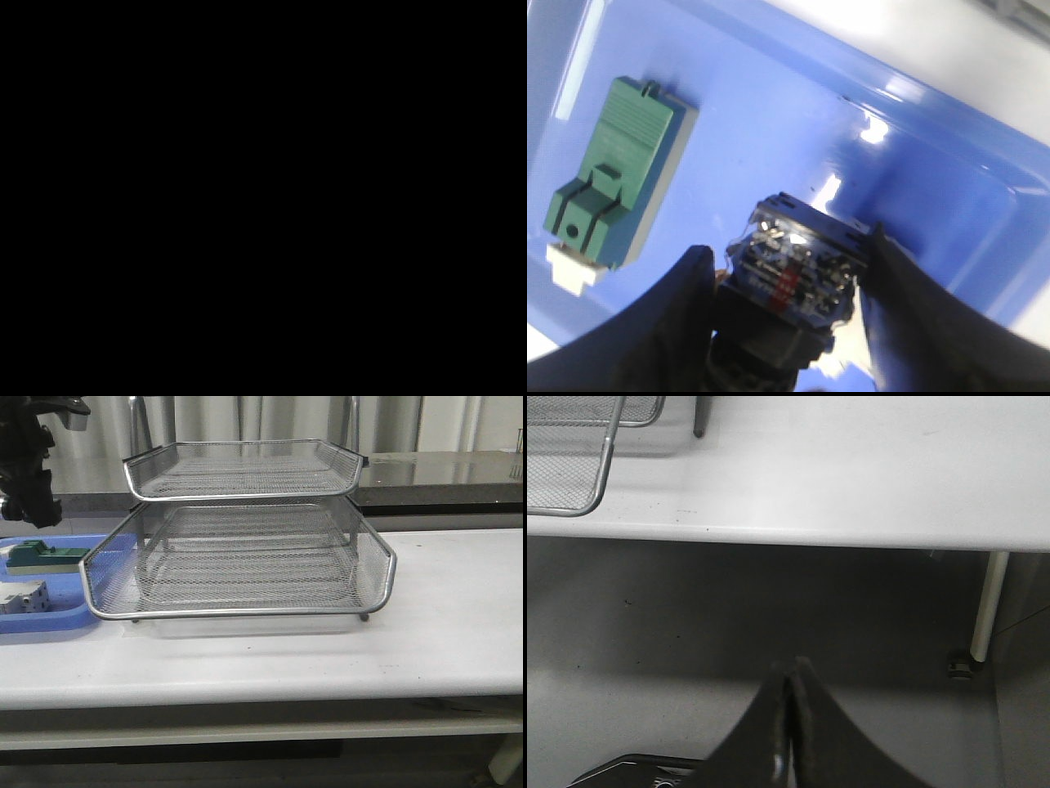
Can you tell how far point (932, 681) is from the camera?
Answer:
106.1 centimeters
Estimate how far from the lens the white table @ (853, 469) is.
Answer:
41.5 centimeters
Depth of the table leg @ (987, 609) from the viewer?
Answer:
90.0 centimeters
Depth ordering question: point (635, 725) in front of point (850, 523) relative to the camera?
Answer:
No
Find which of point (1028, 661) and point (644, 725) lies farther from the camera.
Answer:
Point (644, 725)
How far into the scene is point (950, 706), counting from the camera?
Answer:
103.6 centimeters
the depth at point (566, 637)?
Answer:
116.7 centimeters
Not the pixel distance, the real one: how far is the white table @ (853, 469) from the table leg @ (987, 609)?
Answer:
64.0 centimeters
